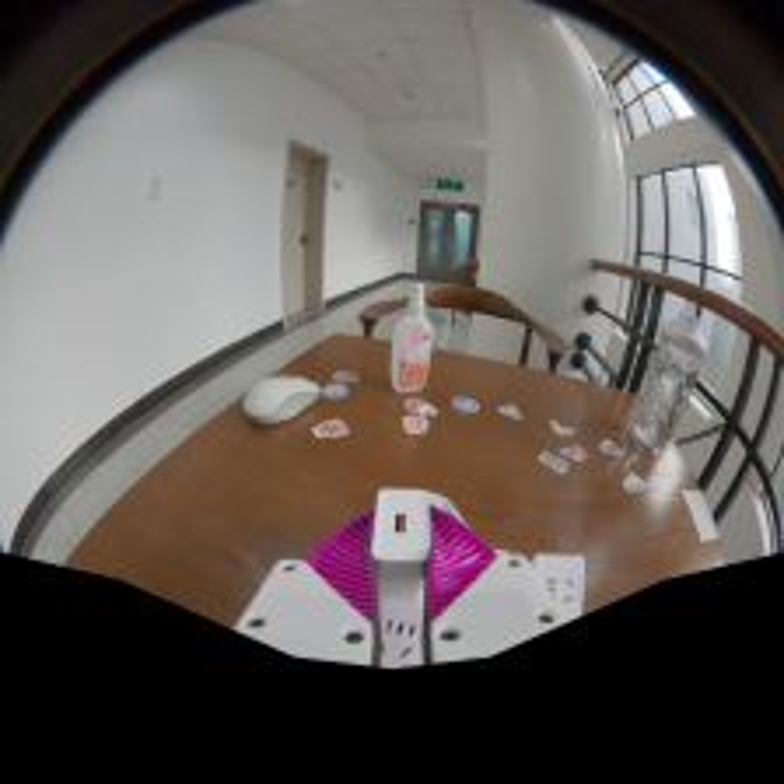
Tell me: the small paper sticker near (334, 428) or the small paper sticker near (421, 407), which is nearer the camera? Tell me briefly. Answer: I'd say the small paper sticker near (334, 428).
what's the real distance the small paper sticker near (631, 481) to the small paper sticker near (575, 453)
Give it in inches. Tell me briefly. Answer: Roughly 3.5 inches in a straight line.
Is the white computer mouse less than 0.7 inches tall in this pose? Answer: Nope.
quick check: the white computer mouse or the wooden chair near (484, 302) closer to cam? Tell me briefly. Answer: The white computer mouse, by the look of it.
